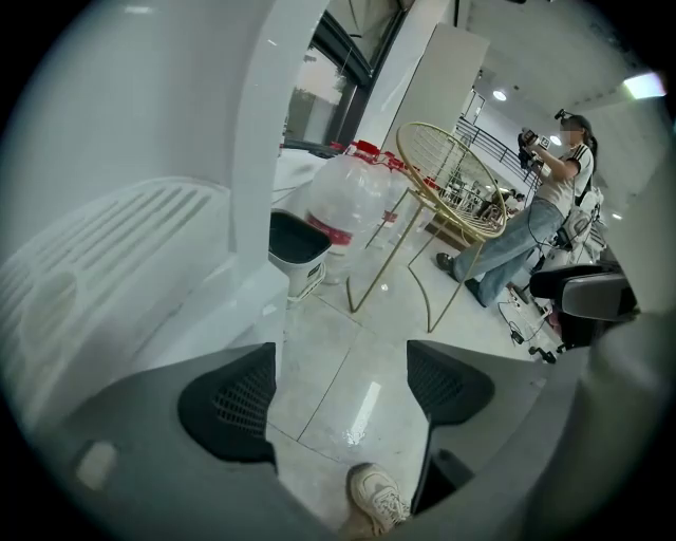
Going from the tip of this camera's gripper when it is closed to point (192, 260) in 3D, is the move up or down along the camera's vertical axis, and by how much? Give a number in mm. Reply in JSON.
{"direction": "up", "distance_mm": 56}

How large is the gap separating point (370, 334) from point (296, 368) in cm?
28.1

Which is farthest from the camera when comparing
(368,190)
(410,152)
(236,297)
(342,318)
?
(410,152)

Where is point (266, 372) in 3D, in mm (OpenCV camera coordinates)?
(-39, 56, 71)

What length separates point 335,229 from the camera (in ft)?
1.64

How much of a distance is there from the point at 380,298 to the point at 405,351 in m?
0.25

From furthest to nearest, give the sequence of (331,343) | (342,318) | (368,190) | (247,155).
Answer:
(342,318), (331,343), (368,190), (247,155)

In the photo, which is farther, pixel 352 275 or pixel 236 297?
pixel 352 275

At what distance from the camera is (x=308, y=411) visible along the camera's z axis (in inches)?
12.46

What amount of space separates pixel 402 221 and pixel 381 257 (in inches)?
10.56

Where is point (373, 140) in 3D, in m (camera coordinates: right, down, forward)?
(0.254, -1.001, 1.042)

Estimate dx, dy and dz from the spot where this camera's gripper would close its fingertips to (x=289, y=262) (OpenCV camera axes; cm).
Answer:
(-12.6, -6.4, 24.8)

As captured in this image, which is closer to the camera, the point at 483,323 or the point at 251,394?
the point at 251,394

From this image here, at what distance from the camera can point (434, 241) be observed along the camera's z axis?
1.60 metres

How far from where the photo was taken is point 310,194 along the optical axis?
50.2 centimetres

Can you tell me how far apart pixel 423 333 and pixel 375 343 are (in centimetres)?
25.6

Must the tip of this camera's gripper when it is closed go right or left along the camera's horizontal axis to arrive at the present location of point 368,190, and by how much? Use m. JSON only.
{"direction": "right", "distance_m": 0.069}

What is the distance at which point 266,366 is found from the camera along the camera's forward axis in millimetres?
71

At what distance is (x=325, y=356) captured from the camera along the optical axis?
1.448 feet

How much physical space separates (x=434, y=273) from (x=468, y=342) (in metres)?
0.54

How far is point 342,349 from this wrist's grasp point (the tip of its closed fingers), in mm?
421

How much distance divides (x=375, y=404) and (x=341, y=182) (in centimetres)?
65.6

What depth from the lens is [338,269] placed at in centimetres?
61.4

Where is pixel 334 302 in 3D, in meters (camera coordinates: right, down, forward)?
(-0.026, 0.136, 0.600)

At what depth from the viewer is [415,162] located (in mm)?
988

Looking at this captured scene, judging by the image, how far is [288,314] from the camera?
0.50m

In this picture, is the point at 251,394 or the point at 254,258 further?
the point at 254,258
